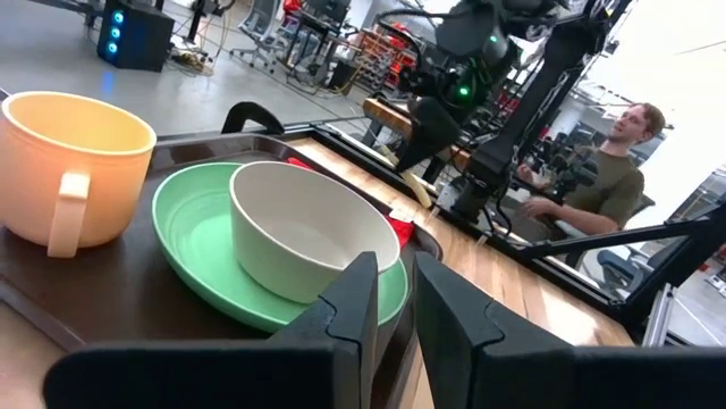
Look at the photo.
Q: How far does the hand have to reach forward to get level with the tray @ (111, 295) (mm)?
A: About 120 millimetres along the axis.
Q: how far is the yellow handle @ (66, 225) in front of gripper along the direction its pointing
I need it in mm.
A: 104 millimetres.
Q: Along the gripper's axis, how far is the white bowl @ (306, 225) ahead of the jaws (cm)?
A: It's 28.9 centimetres.
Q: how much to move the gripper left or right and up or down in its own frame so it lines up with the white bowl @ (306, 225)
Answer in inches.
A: Aligning the claw with the white bowl @ (306, 225) in gripper coordinates takes 3.0 inches to the left and 4.2 inches down.
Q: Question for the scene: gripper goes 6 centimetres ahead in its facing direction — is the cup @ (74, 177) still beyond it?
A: yes
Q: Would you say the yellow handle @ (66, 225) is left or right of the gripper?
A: For the yellow handle @ (66, 225), it's left.
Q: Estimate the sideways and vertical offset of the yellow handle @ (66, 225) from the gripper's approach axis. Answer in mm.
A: The gripper should go 190 millimetres to the left and 29 millimetres down.
